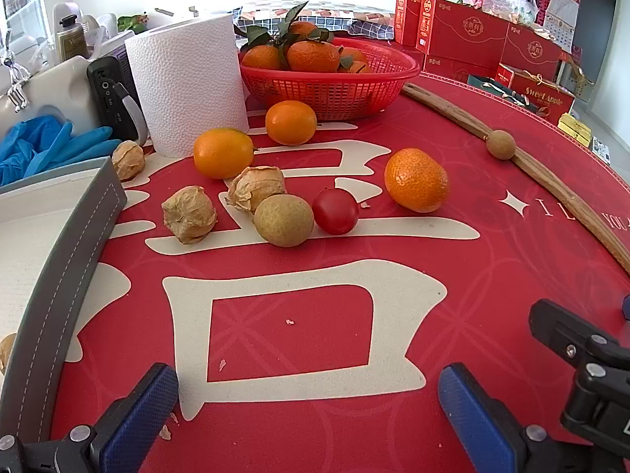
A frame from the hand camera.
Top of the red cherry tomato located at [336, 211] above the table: 0.020 metres.
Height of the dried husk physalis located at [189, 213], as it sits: 0.025 metres.
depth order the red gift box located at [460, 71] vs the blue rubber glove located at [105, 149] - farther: The red gift box.
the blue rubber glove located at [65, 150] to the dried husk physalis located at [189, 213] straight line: 0.163 metres.
